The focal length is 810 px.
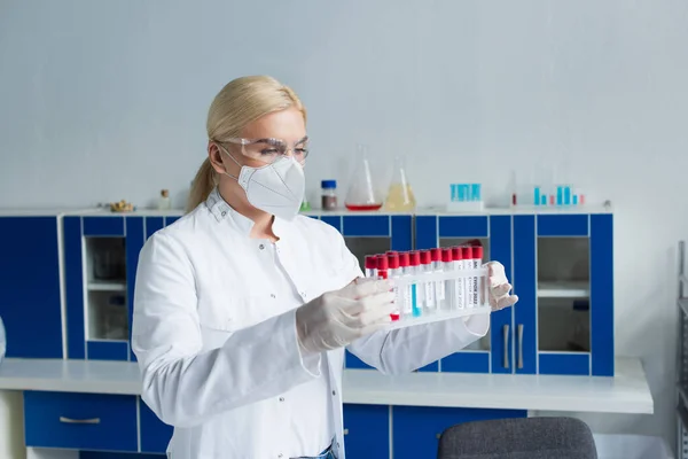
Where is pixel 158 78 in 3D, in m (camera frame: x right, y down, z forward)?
(-0.76, -0.62, 3.33)

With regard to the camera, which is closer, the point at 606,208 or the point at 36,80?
the point at 606,208

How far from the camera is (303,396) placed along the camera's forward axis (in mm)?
1615

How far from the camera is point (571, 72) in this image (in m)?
3.00

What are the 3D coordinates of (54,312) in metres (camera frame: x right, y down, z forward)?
(-1.12, 0.32, 3.14)

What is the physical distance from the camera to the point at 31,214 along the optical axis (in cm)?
317

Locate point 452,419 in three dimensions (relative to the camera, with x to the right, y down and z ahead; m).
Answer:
(0.36, 0.63, 2.72)

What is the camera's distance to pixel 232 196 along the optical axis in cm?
169

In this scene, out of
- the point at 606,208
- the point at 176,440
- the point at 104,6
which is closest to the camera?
the point at 176,440

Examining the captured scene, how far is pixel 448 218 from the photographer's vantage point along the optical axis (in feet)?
9.36

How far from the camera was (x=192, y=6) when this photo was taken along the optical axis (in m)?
3.28

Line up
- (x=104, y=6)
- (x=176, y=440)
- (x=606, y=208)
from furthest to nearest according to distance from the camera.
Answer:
(x=104, y=6) → (x=606, y=208) → (x=176, y=440)

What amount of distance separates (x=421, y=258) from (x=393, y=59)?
68.0 inches

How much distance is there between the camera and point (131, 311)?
3096mm

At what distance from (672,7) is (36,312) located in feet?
8.64

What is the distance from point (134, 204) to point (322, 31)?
106 centimetres

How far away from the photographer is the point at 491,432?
75.6 inches

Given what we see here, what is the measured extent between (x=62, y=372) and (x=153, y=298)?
5.60 feet

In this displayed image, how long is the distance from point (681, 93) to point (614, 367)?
3.34 ft

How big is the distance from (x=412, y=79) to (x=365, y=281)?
191cm

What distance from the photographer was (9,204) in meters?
3.53

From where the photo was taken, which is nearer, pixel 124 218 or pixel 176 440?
pixel 176 440
